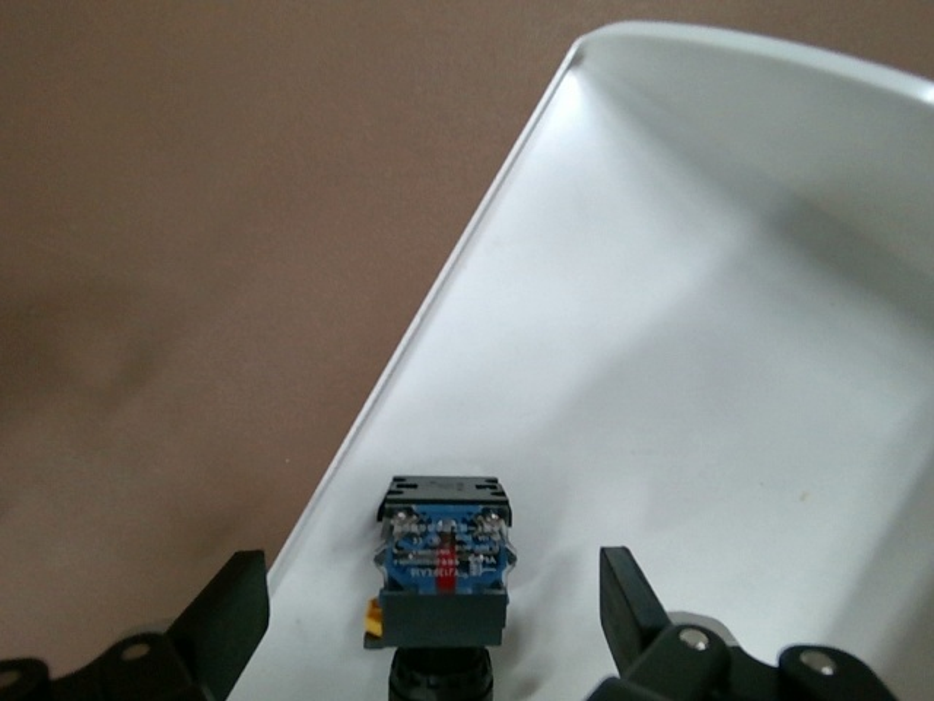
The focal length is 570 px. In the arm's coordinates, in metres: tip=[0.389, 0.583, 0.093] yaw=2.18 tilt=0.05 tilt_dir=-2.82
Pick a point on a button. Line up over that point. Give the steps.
Button: pixel (442, 562)
Where the gripper would land: (434, 548)
Error right in the picture ≈ 0.002 m
Error up in the picture ≈ -0.004 m
Picture right, in the arm's axes = (cos(yaw), sin(yaw)) = (cos(2.18), sin(2.18)) = (-0.572, 0.820)
Picture up, in the arm's axes = (-sin(yaw), cos(yaw)) = (-0.820, -0.572)
Move = error right * picture right + error up * picture up = 0.002 * (-0.572, 0.820) + (-0.004) * (-0.820, -0.572) = (0.002, 0.004) m
New position = tip + move = (0.389, 0.583) + (0.002, 0.004) = (0.391, 0.587) m
Distance to move = sqrt(0.002^2 + 0.004^2) = 0.004 m
Lined up before moving (within 0.02 m)? 0.004 < 0.02, so yes
